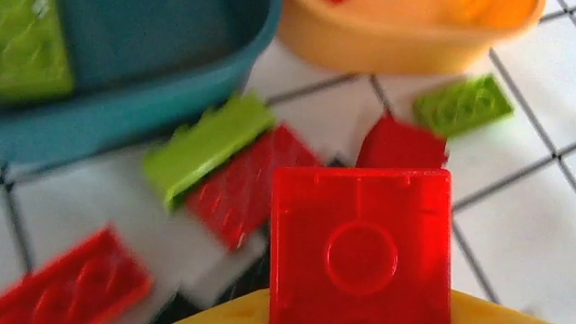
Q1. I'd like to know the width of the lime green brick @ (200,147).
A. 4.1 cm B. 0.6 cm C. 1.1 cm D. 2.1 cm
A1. D

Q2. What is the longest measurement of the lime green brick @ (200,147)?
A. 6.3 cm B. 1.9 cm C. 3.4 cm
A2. A

